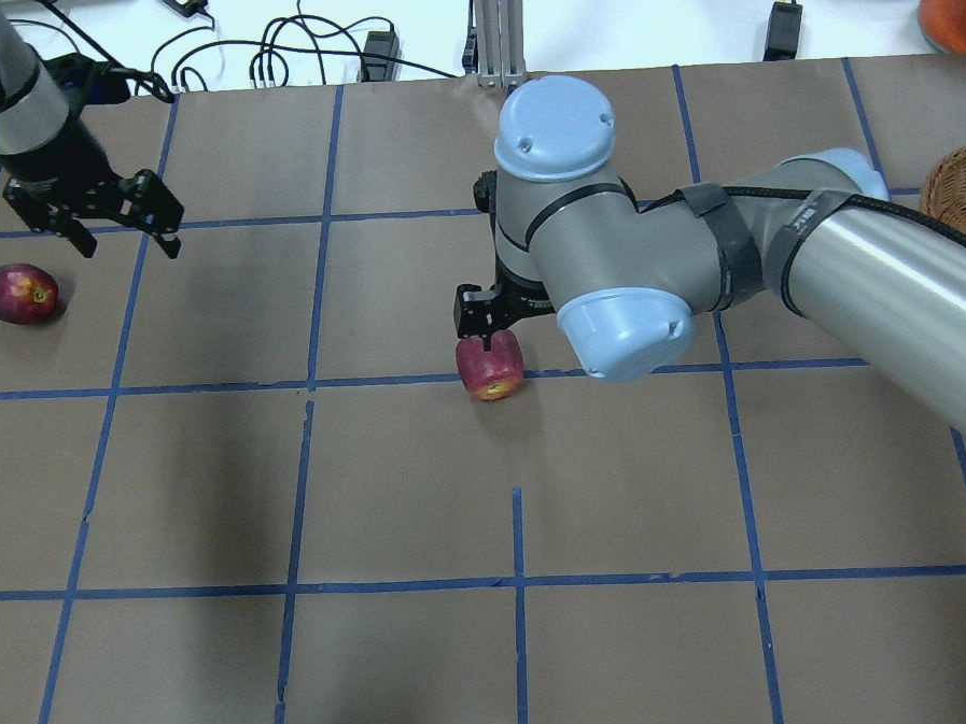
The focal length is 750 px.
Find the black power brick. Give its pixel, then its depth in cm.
(784, 28), 116.1 cm
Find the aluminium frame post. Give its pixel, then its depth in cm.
(500, 24), 97.3 cm
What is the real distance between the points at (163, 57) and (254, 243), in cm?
47.4
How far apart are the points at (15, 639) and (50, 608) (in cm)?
4.3
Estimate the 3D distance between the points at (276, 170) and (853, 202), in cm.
81.7
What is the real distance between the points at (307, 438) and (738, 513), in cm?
48.9
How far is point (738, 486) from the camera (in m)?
0.814
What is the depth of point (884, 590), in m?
0.766
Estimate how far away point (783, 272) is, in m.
0.452
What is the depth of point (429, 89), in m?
1.085
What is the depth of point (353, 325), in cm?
92.5
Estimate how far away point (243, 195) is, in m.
1.021
